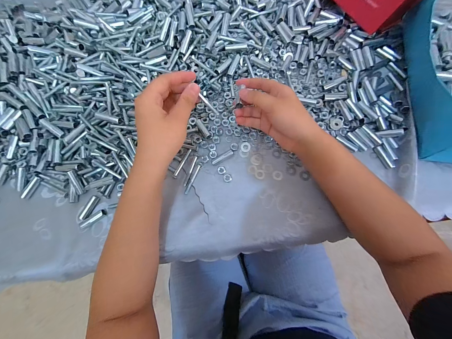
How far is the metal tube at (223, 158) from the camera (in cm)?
33.6
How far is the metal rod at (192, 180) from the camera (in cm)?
32.8
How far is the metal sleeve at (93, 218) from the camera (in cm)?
31.5
